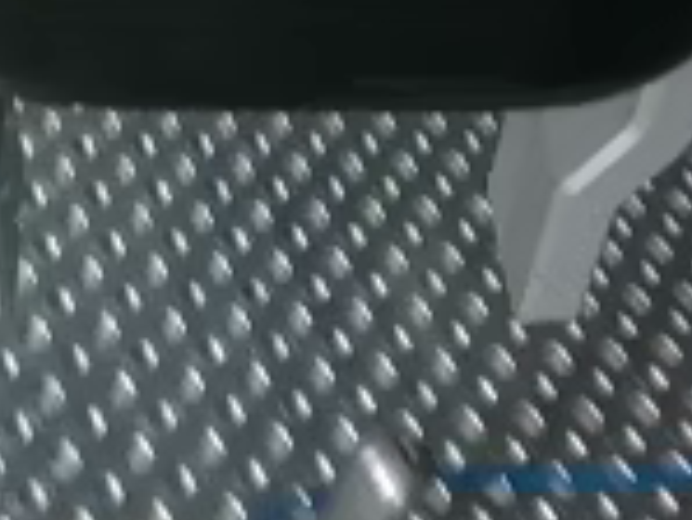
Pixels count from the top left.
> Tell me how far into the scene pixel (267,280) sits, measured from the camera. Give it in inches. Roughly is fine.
Approximately 17 in
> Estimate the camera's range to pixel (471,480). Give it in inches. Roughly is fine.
Approximately 16 in
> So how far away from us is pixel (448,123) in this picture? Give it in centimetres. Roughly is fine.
Approximately 50 cm
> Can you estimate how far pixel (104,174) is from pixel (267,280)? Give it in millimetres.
Approximately 61 mm
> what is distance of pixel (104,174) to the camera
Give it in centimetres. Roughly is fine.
Approximately 43 cm
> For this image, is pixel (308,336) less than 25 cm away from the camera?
Nope
